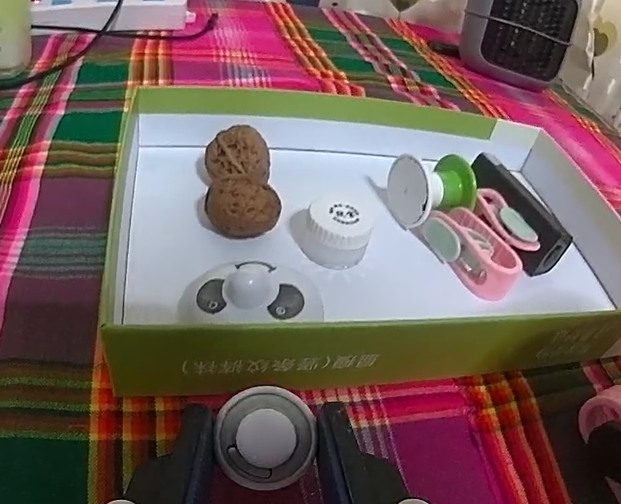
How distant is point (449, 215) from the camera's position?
0.22m

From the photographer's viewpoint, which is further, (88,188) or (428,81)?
(428,81)

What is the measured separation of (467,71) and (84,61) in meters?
0.34

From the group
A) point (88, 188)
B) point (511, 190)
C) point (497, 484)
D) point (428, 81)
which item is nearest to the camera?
point (497, 484)

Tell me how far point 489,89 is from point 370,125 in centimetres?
23.0

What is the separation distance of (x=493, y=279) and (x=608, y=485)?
9.7cm

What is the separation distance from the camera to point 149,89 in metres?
0.21

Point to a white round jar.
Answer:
[338, 233]

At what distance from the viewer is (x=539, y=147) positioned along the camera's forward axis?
279 mm

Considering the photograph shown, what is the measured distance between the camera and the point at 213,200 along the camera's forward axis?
18.7 centimetres

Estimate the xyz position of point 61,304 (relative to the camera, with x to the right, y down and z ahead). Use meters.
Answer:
(-0.088, 0.018, 0.158)

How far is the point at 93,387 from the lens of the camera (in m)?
0.14

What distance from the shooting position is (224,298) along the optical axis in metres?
0.15

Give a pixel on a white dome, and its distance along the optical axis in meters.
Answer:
(264, 447), 0.112 meters

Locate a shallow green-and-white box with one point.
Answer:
(368,351)

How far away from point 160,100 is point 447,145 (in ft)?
0.52

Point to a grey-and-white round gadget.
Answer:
(252,295)

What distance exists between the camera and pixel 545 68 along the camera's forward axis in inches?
16.93

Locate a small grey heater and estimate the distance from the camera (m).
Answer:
[520, 16], 0.402 m

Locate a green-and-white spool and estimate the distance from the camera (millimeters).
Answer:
(432,184), 215 millimeters

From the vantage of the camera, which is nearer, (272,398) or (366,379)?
(272,398)

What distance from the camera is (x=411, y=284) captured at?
20.1 cm

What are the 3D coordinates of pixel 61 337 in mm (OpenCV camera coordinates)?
(-83, 28, 149)
